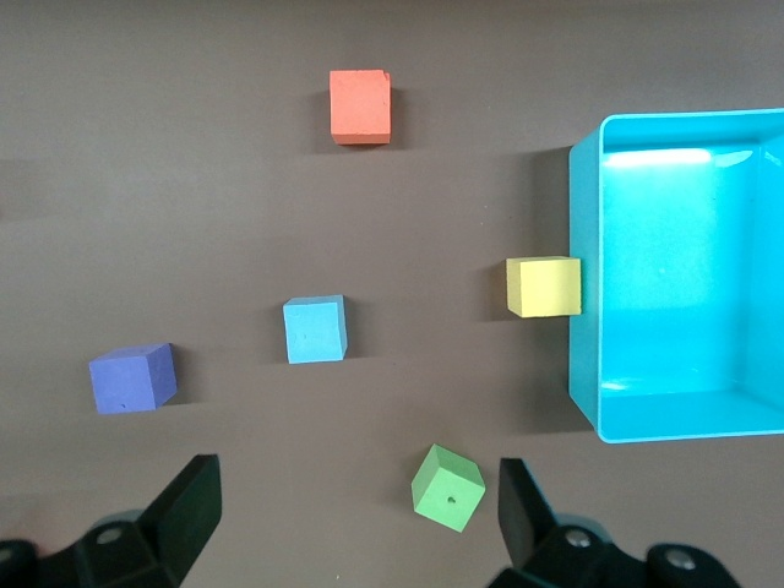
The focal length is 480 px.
Would a 1.8 inches slot accommodate the block located at 447,486 widthwise? Return JSON.

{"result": false}

